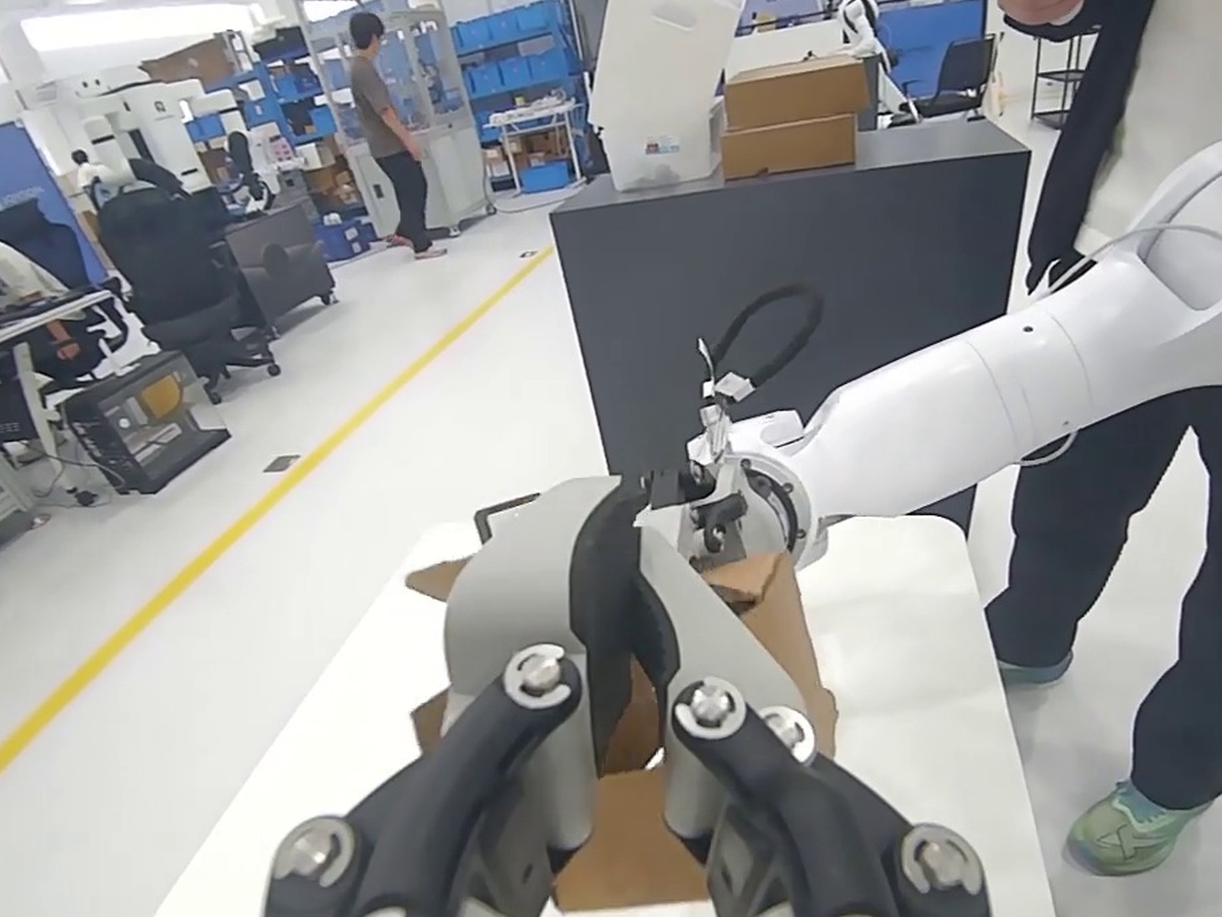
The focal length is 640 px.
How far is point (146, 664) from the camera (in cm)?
170.9
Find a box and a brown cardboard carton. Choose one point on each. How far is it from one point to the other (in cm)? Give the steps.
Box: at (798, 146), depth ≈ 98.2 cm
Brown cardboard carton: at (822, 87), depth ≈ 93.1 cm
Difference in the image plane ≈ 6.6 cm
Depth difference = 98.2 - 93.1 = 5.1 cm
Straight-line distance = √(difference in the image plane² + depth difference²) = √(6.6² + 5.1²) = 8.3 cm
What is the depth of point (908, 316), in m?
1.020
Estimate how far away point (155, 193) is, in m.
3.293
